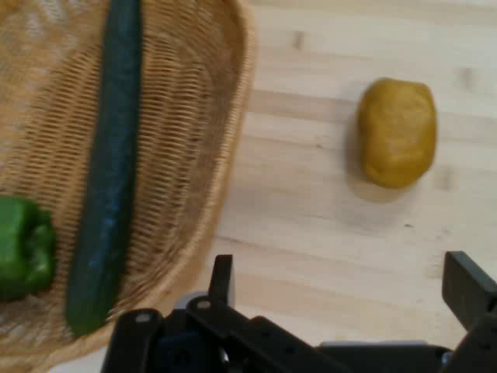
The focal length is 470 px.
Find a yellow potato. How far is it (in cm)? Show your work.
Pixel: (397, 113)
Opposite edges: (397, 80), (397, 187)
Size in the image = 187 − 80 = 107 px
Actual size ≈ 8.1 cm
Distance from the camera = focal length × actual size ÷ size in the image = 470 × 8.1 ÷ 107 = 35.6 cm
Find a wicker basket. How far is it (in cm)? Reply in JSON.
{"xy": [199, 40], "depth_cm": 44.8}
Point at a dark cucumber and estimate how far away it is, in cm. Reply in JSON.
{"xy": [102, 240], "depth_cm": 34.3}
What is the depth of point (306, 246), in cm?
37.1
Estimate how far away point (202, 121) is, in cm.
42.2
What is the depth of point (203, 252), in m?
0.38
